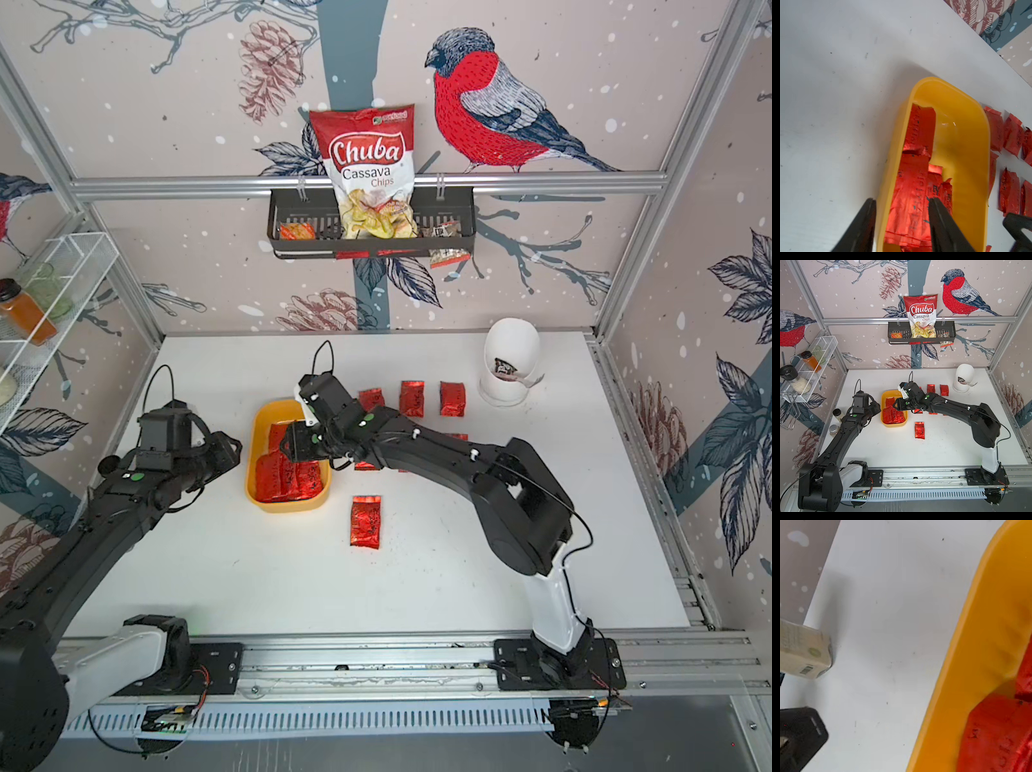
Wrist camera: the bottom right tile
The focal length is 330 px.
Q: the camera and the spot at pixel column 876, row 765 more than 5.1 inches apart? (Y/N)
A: Y
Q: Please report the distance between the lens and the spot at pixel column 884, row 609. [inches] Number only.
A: 14
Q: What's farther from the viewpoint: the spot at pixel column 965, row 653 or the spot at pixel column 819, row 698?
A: spot at pixel column 819, row 698
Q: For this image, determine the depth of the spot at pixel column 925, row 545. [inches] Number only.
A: 14
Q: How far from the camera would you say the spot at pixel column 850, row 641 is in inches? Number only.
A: 16
